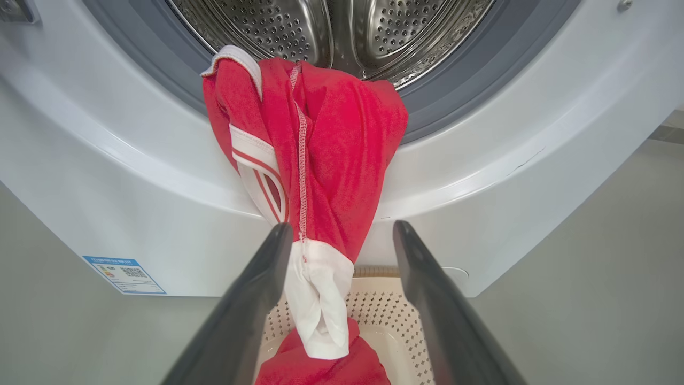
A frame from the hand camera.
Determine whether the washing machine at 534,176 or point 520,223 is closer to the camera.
washing machine at 534,176
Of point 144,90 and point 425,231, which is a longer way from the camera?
point 425,231
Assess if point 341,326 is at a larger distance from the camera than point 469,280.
no
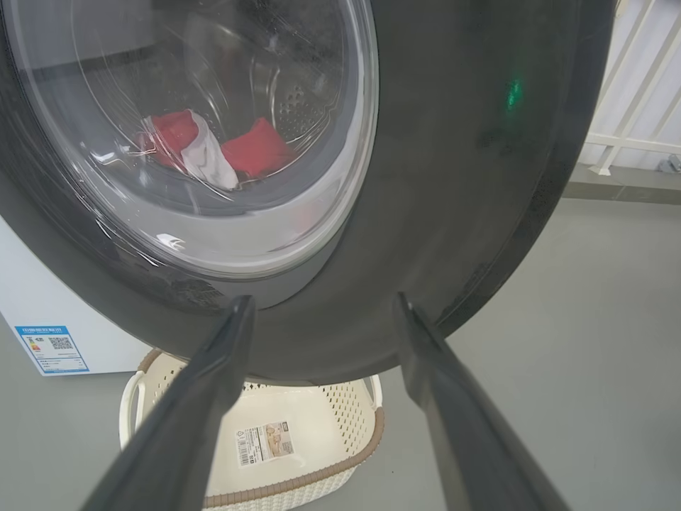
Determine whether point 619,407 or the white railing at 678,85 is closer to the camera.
point 619,407
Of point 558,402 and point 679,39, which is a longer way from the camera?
point 679,39
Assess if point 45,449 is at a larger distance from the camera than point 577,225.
no
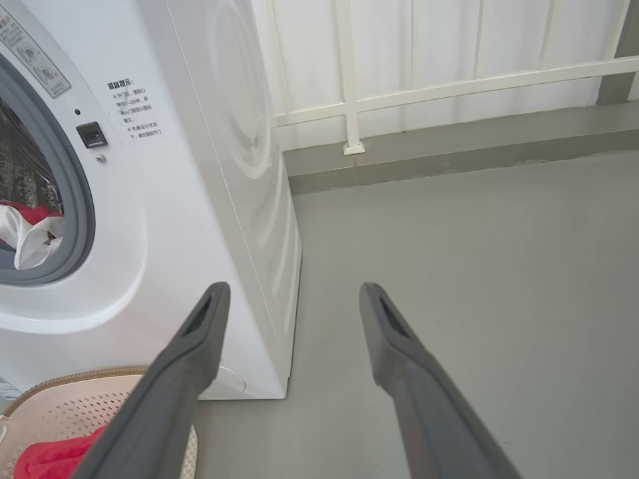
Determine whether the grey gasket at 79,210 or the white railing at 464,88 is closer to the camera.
grey gasket
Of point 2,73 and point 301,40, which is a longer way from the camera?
point 301,40
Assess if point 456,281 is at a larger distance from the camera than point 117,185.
yes
